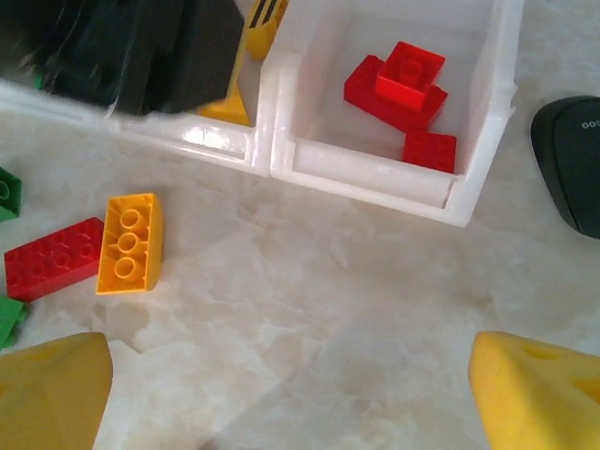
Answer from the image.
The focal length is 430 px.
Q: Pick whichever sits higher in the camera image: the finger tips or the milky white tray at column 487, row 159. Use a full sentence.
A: The milky white tray at column 487, row 159 is higher in the camera image.
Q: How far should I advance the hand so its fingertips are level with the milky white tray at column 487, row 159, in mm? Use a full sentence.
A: The approach depth from the fingertips to the milky white tray at column 487, row 159 is about 139 millimetres.
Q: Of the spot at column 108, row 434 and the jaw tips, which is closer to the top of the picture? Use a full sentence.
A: The jaw tips are nearer the top of the picture than the spot at column 108, row 434.
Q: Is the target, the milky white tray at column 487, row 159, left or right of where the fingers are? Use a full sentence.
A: For alignment with the milky white tray at column 487, row 159, the direction of travel is right.
